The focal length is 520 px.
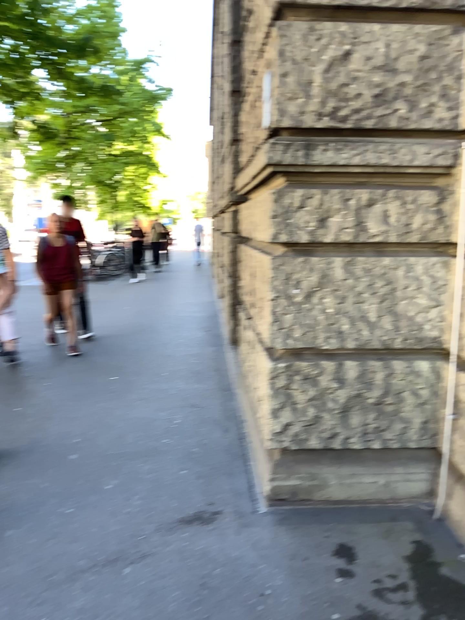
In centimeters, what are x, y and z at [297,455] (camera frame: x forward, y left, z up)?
(258, -32, -74)

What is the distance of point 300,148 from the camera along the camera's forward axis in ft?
7.58

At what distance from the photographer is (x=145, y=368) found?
499cm

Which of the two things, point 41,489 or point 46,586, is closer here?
point 46,586

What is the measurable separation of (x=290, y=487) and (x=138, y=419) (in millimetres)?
1489

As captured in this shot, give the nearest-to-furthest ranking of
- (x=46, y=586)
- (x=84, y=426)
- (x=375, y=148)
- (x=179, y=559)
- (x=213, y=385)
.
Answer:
(x=46, y=586)
(x=179, y=559)
(x=375, y=148)
(x=84, y=426)
(x=213, y=385)

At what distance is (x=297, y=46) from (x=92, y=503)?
2363 millimetres

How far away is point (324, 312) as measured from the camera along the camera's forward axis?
245 centimetres

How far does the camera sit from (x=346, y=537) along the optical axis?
232 cm

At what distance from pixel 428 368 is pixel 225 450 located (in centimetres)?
134

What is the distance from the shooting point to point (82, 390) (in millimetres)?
4320

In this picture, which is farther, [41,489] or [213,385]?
[213,385]

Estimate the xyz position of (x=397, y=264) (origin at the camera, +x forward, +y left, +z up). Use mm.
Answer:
(2439, -774, 209)

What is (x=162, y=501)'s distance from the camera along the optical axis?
102 inches

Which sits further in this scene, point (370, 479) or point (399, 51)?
point (370, 479)

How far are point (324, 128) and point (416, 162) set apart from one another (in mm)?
446

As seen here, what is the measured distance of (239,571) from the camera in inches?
82.4

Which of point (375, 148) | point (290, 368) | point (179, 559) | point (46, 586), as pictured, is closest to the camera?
point (46, 586)

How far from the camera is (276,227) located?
237cm

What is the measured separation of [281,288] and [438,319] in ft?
2.56

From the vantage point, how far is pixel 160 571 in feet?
6.85

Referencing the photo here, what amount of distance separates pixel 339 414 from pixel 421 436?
445 mm

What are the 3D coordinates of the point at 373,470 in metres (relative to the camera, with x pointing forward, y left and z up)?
(2.61, -0.70, -0.82)
